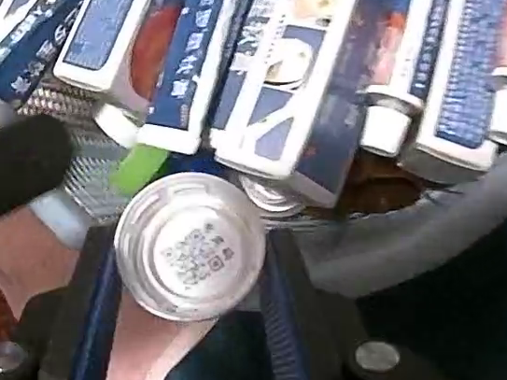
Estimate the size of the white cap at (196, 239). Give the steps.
Real size ≈ 3.2 cm
Endpoints: (135, 302), (242, 194)
Size in pixels = √((242 − 135)² + (302 − 194)²) = 152 px
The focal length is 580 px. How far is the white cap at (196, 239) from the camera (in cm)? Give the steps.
Distance from the camera = focal length × real size ÷ size in pixels = 580 × 3.2 ÷ 152 = 12.2 cm
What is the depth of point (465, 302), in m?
0.182
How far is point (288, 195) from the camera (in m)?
0.158
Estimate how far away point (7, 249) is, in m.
0.293
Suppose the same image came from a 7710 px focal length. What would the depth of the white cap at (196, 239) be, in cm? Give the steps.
Distance from the camera = focal length × real size ÷ size in pixels = 7710 × 3.2 ÷ 152 = 162.3 cm
